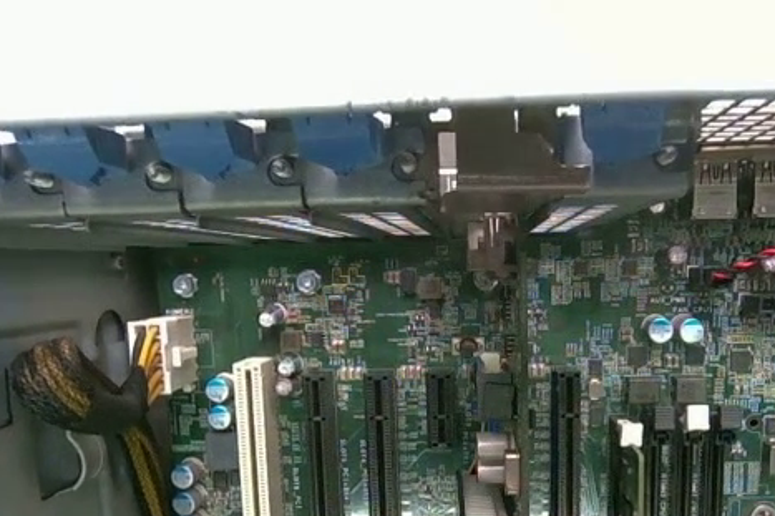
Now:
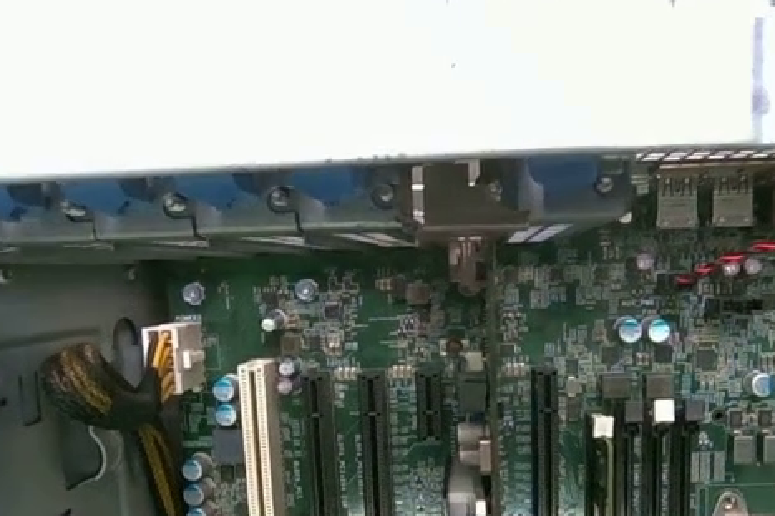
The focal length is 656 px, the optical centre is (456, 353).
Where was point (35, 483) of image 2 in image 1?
[4, 494]
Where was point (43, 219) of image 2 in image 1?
[4, 191]
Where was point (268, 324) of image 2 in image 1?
[265, 319]
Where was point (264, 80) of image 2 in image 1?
out of view
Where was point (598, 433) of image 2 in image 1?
[626, 441]
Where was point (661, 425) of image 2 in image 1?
[694, 433]
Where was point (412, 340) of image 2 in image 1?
[423, 338]
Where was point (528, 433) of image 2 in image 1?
[547, 440]
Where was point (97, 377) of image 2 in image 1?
[74, 376]
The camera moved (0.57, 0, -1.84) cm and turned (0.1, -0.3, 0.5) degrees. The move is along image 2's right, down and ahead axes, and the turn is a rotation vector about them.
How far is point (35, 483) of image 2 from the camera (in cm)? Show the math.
Match in image 1: (4, 494)
Lens distortion: small
With the camera's turn undone = (4, 494) rotated by (-0.1, 0.3, -0.5) degrees = (10, 499)
Disparity in x = 10 − 35 = -25 px
Pixels from centre = 10 − 456 = -446 px
Depth = (focal length × move right − pixels from centre × move ahead) / disparity = (656 × 0.57 − (-446) × (-1.84)) / (-25) = (373.92 − 820.64) / (-25) = -446.72 / (-25) = 17.9 cm
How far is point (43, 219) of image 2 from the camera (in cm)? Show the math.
Match in image 1: (4, 191)
Lens distortion: small
With the camera's turn undone = (4, 191) rotated by (-0.1, 0.3, -0.5) degrees = (8, 197)
Disparity in x = 8 − 43 = -35 px
Pixels from centre = 8 − 456 = -448 px
Depth = (focal length × move right − pixels from centre × move ahead) / disparity = (656 × 0.57 − (-448) × (-1.84)) / (-35) = (373.92 − 824.32) / (-35) = -450.4 / (-35) = 12.9 cm
